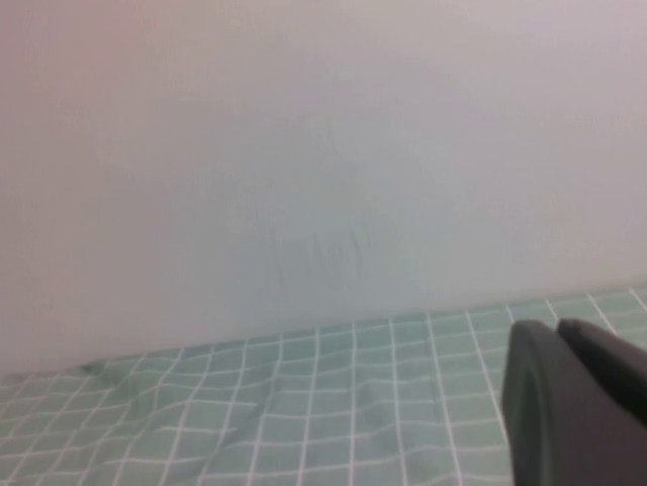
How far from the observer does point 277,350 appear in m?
0.77

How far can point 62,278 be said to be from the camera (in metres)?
0.80

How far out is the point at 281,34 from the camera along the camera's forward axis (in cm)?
63.1

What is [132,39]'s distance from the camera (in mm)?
645

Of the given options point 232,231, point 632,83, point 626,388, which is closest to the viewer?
point 626,388

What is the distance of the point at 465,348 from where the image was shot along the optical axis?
692 mm

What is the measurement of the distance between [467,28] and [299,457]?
1.479 ft

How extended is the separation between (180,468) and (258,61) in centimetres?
42.3

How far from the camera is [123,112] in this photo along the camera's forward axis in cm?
68.5

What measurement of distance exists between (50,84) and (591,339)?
27.30 inches

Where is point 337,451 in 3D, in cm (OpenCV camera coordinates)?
(2.1, 19.0, 57.9)

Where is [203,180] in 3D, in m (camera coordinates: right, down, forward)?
(-0.131, -0.082, 0.717)

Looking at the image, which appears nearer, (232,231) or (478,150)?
(478,150)

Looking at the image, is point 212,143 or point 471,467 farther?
point 212,143

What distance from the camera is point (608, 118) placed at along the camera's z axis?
64.7 centimetres

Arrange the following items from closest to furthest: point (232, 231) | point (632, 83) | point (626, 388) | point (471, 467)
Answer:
point (626, 388) → point (471, 467) → point (632, 83) → point (232, 231)

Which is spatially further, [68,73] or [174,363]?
[174,363]

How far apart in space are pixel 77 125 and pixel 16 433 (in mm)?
373

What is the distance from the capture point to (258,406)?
673mm

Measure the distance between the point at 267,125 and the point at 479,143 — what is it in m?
0.23

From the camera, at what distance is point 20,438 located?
723mm

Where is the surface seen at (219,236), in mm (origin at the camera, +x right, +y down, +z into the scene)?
(-118, -17, 751)

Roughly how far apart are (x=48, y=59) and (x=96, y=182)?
14.4 centimetres
